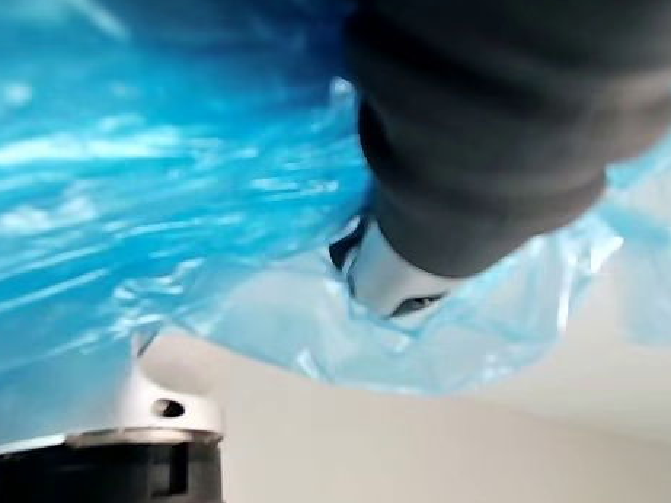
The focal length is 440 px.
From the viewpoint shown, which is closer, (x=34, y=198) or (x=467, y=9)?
(x=467, y=9)

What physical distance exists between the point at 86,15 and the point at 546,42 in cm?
7.7

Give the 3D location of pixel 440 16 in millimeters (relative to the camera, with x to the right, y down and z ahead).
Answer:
(16, -36, 69)

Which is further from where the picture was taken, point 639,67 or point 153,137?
point 153,137

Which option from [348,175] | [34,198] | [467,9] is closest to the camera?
[467,9]

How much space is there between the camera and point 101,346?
0.450 ft

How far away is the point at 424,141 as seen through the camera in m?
0.082

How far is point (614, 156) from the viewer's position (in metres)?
0.084

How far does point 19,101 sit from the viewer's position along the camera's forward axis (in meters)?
0.081

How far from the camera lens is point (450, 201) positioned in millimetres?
92

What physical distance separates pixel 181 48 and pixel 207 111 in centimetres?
1.3

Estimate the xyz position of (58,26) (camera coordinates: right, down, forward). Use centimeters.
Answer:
(-4.9, -4.0, 7.7)

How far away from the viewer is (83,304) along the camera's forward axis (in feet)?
0.380

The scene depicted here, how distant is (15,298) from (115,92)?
5.8 cm

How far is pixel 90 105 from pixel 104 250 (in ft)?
0.118

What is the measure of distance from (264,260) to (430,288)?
49 mm

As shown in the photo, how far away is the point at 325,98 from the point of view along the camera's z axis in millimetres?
104

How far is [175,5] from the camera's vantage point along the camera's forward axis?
0.081 m

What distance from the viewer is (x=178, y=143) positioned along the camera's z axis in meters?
0.096

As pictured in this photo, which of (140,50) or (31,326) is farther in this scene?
(31,326)

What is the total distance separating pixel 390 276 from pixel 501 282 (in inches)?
3.51

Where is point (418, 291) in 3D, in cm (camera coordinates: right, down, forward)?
(2.5, 1.2, 12.9)

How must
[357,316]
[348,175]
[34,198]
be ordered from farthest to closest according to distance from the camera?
[357,316] > [348,175] > [34,198]
